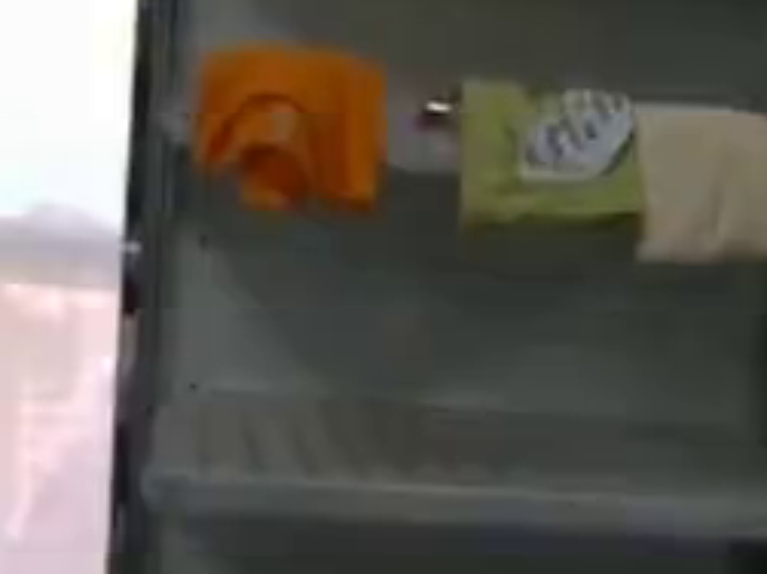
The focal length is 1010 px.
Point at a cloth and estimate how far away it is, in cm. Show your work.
Location: (288, 99)
Opposite edges: (197, 126), (383, 126)
Apparent size = 383 − 197 = 186 px
Actual size ≈ 17.9 cm
Depth = focal length × actual size / apparent size = 1010 × 17.9 / 186 = 97.2 cm
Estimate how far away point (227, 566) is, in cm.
142.3
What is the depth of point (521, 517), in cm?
107.8
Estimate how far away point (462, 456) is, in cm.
121.0
